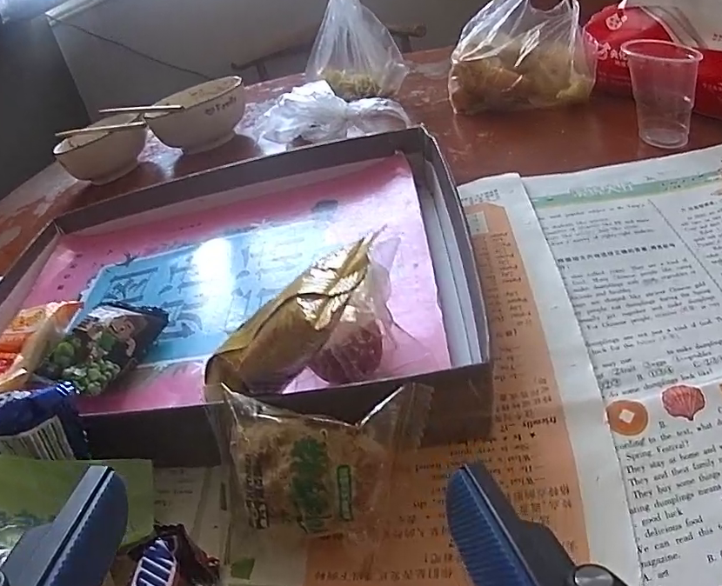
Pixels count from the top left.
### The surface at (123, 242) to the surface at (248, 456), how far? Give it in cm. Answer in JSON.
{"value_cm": 27.5}

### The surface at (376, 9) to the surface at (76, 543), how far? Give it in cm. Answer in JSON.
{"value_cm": 140.2}

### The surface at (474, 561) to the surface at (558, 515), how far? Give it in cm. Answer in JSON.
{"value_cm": 8.5}

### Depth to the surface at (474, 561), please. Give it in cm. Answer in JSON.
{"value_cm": 9.5}

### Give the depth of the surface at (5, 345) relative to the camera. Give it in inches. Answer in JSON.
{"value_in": 10.1}

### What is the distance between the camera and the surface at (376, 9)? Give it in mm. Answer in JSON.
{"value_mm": 1242}

